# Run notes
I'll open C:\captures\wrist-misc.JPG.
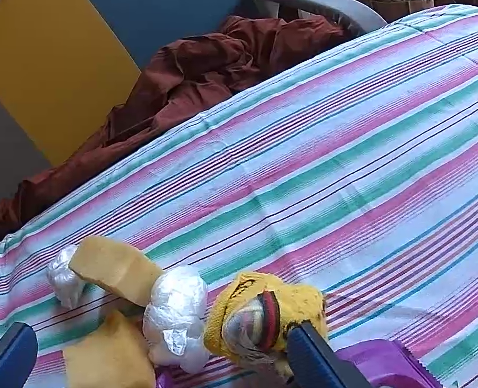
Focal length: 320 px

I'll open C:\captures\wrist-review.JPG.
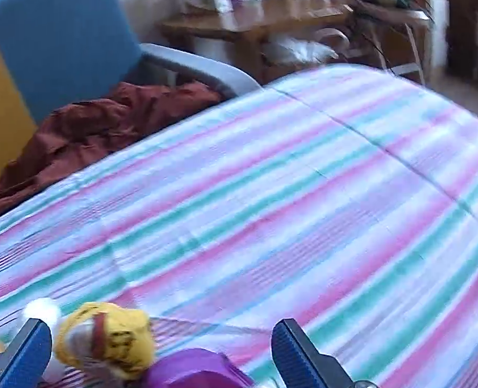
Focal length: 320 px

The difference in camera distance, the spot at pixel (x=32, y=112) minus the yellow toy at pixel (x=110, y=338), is 56.1 cm.
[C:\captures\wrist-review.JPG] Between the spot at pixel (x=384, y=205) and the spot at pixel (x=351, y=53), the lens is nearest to the spot at pixel (x=384, y=205).
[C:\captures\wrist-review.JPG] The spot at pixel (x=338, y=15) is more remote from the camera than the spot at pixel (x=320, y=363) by 84.1 cm.
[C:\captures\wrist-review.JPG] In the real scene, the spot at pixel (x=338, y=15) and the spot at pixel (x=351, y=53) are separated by 68.6 cm, point to point.
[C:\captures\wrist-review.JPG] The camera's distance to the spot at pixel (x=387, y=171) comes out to 33.1 cm.
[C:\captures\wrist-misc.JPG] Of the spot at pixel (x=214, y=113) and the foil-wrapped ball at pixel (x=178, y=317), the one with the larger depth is the spot at pixel (x=214, y=113).
